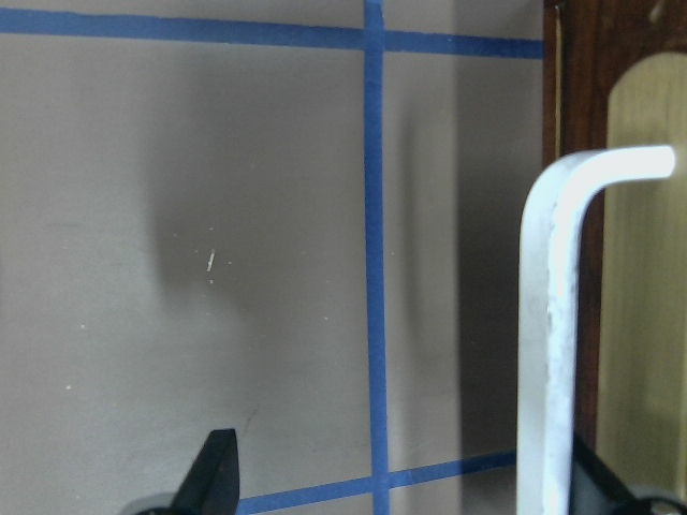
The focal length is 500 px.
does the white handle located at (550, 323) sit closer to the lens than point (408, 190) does Yes
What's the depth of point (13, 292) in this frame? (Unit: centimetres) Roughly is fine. 22
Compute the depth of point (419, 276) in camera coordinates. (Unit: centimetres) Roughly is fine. 27
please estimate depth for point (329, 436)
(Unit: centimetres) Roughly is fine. 27
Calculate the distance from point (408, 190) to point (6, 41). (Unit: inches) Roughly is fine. 8
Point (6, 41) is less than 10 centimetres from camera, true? No
